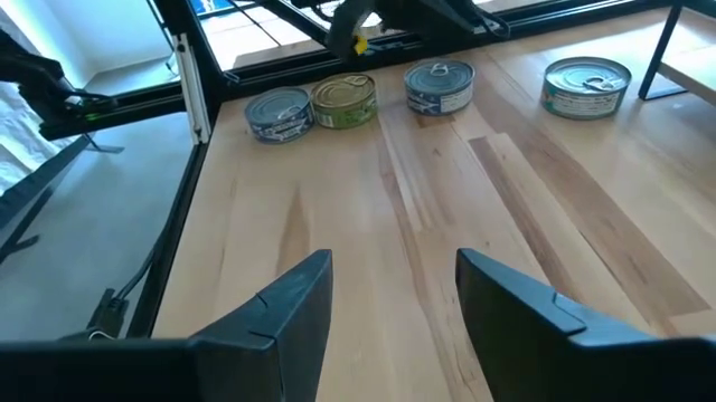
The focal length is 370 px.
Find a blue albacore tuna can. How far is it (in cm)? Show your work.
Position in the image: (280, 116)
Edges: (250, 123), (309, 108)
Apparent span = √((309 − 250)² + (123 − 108)²) = 61 px
True span ≈ 7.5 cm
Depth = focal length × true span / apparent span = 370 × 7.5 / 61 = 45.5 cm
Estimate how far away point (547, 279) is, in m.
0.27
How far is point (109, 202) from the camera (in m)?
1.79
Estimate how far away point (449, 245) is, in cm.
30.9
